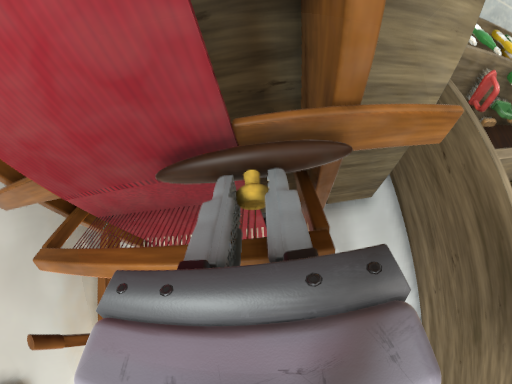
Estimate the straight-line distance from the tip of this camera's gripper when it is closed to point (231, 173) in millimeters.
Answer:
19

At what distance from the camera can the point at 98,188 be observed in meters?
0.194

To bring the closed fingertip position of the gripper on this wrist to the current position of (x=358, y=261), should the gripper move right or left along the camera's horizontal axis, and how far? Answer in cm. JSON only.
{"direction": "right", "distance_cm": 3.1}

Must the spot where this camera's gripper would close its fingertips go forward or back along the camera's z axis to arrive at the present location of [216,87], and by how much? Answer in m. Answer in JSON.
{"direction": "back", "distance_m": 0.042}

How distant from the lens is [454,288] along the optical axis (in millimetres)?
319

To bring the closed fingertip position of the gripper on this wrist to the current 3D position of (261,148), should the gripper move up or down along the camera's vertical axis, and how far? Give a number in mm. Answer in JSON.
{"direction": "up", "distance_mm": 26}

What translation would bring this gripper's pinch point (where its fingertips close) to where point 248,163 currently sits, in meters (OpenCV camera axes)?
(-0.003, -0.017, -0.008)

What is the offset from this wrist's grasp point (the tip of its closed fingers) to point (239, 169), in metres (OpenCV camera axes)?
(-0.009, -0.014, -0.005)

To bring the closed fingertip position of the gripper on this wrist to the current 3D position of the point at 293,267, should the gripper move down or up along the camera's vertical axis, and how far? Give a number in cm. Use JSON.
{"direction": "down", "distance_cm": 2.3}

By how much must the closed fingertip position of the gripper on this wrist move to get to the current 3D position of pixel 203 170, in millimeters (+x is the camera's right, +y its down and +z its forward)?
(-33, -13, -4)

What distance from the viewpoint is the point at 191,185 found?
0.209 m

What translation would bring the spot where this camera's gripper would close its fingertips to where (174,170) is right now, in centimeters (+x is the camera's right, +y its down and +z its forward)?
(-5.5, -1.4, -0.1)

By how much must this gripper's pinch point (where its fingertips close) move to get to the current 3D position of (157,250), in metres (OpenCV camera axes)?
(-0.082, 0.050, 0.025)

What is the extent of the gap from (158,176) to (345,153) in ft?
0.438

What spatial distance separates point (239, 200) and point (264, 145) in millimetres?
38

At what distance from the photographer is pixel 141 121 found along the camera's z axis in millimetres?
125

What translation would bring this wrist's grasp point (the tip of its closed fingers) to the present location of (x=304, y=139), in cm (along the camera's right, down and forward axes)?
(3.6, -3.7, 0.6)

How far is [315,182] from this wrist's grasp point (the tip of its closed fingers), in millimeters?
121

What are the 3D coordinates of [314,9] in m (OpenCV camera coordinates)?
(0.040, -0.125, 0.121)

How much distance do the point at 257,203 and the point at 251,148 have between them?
0.035 m
